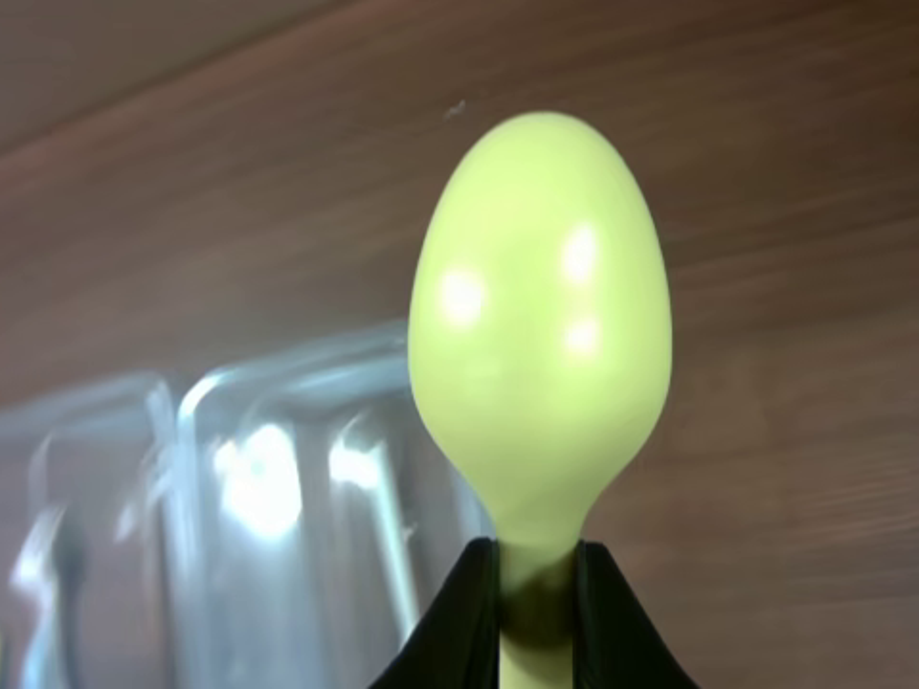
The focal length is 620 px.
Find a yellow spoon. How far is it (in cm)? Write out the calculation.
Pixel: (538, 305)
Endpoints: (416, 400), (663, 400)
Size in pixels = 663 - 416 = 247 px
Real size: about 3.7 cm
Distance = focal length * real size / size in pixels = 620 * 3.7 / 247 = 9.3 cm
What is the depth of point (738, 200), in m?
0.322
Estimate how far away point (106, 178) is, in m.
0.438
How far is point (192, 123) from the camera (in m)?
0.425
